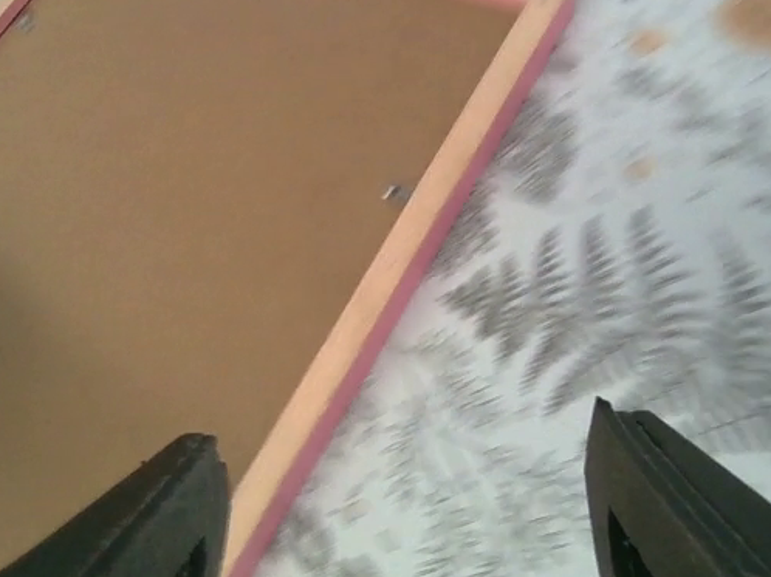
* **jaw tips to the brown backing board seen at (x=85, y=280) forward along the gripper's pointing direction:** 210 millimeters
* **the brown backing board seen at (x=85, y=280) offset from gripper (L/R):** left: 159 millimeters
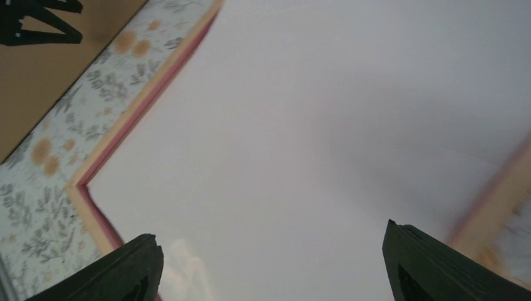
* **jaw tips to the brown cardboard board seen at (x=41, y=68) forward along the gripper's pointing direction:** 303 millimeters
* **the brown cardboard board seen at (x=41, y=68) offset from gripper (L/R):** left: 323 millimeters
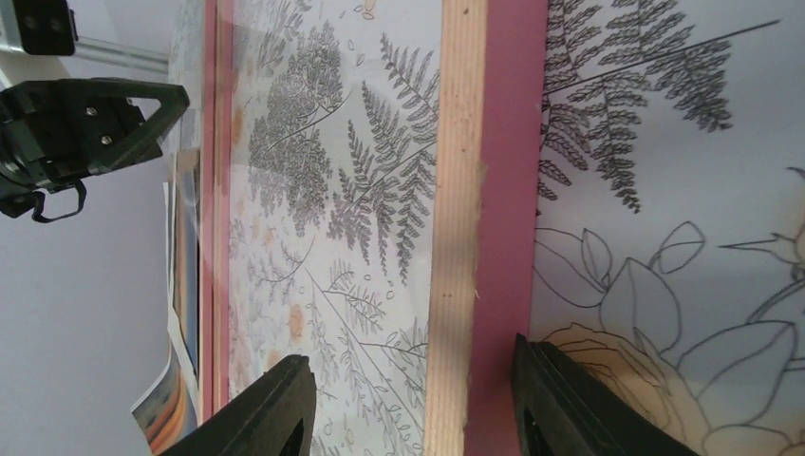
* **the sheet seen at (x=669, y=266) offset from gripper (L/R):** right: 47 millimeters
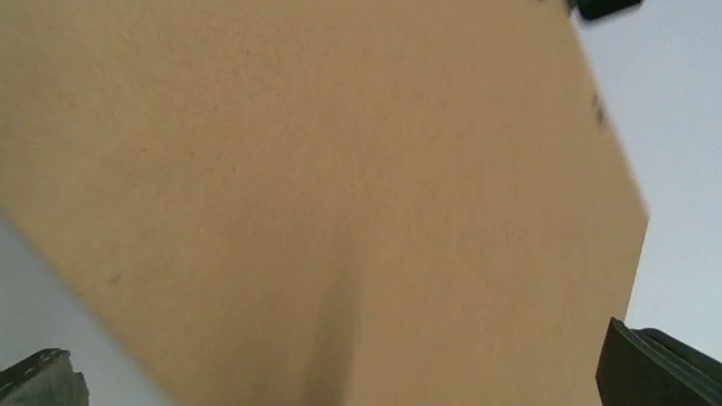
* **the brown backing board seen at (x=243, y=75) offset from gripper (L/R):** left: 26 millimeters
